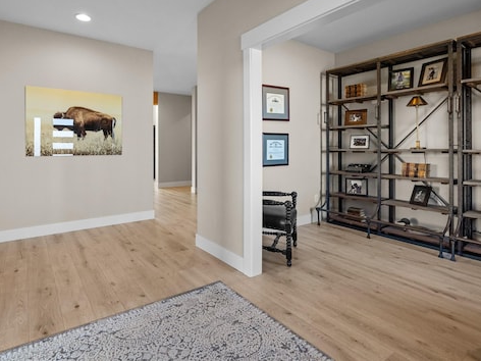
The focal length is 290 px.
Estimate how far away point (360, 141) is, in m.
4.27
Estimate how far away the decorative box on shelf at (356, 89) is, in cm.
422.9
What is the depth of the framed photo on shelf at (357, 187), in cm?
427.7
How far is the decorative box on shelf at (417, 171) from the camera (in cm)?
364.2
